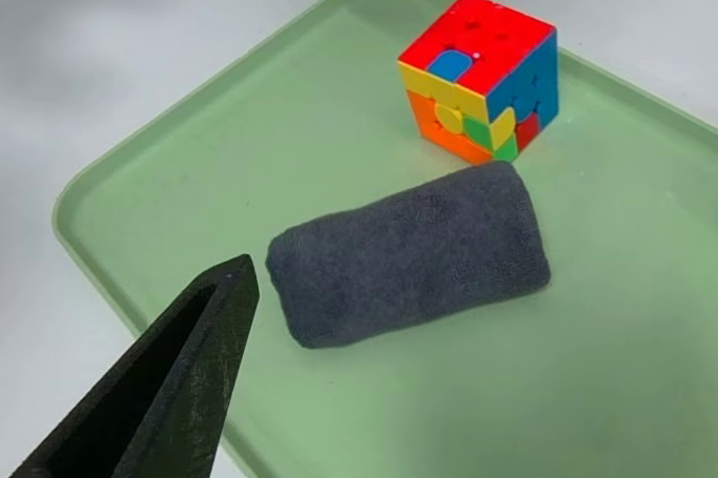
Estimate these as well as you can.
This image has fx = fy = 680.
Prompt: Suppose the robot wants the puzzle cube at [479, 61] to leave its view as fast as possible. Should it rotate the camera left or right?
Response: Left.

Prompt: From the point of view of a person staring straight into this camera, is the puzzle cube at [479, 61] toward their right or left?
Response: Left.

